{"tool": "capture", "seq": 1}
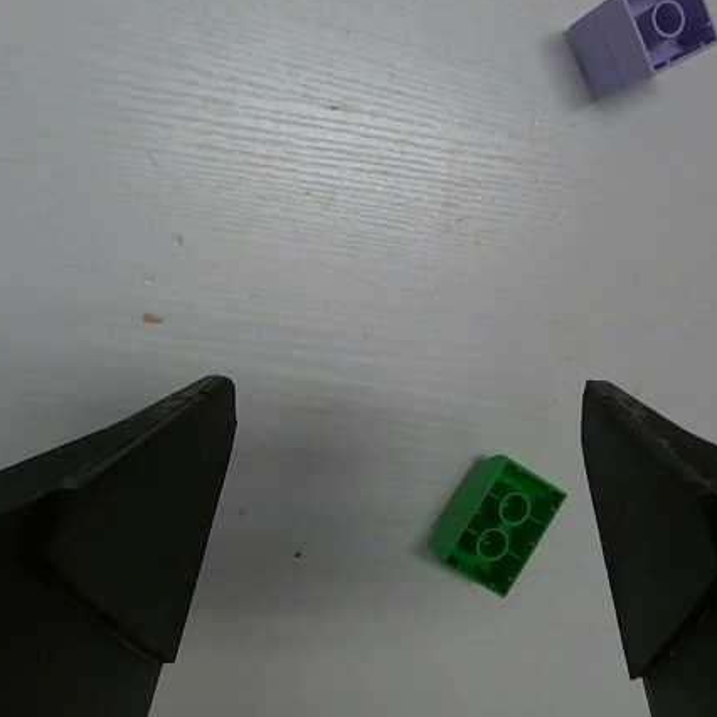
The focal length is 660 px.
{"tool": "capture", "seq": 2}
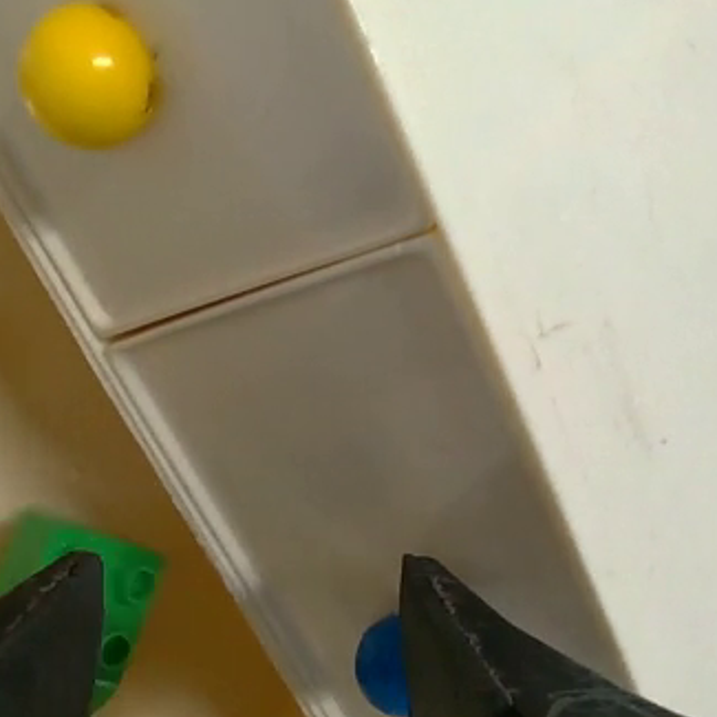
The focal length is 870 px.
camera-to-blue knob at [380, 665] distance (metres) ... 0.16
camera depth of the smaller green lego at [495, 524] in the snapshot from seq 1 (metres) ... 0.25
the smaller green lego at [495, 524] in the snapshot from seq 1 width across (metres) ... 0.04
